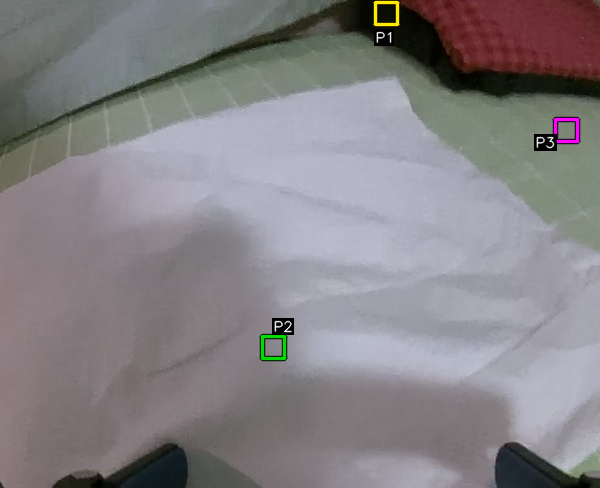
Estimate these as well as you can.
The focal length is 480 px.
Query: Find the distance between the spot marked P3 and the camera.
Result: Roughly 35.6 cm from the viewpoint.
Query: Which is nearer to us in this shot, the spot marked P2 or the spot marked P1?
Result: The spot marked P2 is in front.
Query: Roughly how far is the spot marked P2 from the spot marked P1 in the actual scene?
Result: It comes to 43.4 cm.
